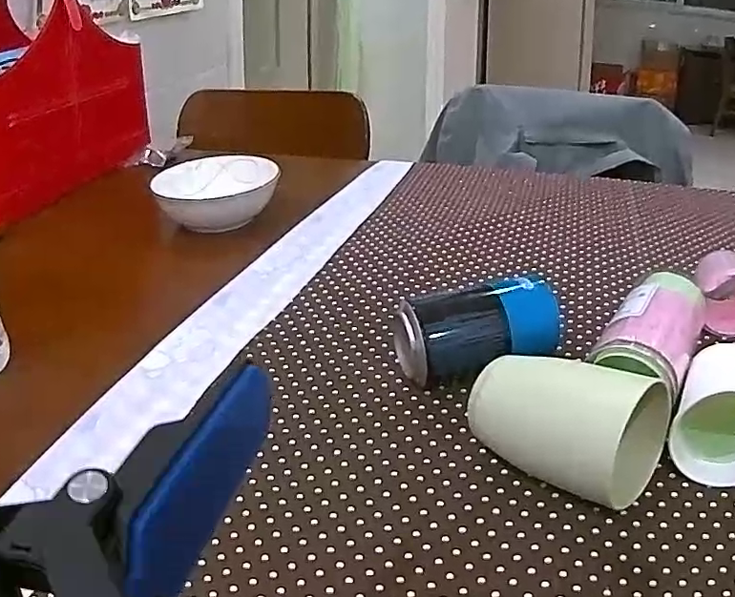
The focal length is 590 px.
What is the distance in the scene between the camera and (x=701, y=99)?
395.8 centimetres

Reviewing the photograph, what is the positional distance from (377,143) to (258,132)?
1.55m

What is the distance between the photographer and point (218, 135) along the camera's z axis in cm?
116.8

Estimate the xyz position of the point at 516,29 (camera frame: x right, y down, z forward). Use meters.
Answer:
(0.976, -1.835, 3.603)

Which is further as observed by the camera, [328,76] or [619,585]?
[328,76]

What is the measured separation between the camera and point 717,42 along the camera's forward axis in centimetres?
404.4

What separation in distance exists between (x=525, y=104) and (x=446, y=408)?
82.9 cm

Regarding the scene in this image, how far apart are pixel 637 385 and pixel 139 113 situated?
97.6 cm

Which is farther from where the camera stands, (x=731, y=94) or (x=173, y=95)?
(x=731, y=94)

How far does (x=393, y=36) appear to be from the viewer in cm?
235.9

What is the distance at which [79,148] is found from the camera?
2.836 ft

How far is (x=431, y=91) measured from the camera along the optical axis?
2458 millimetres

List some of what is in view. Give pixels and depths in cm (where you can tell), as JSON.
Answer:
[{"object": "red bag", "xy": [35, 118], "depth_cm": 76.1}, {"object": "white bowl", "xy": [214, 191]}, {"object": "grey-draped chair", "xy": [563, 133], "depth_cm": 103.7}]

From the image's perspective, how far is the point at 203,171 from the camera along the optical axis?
781 mm

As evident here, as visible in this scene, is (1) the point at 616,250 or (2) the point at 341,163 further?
(2) the point at 341,163

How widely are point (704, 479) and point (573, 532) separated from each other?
97mm

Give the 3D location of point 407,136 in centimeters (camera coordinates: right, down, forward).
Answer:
(17.0, -72.8, 258.4)

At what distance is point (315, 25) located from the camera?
7.704 ft
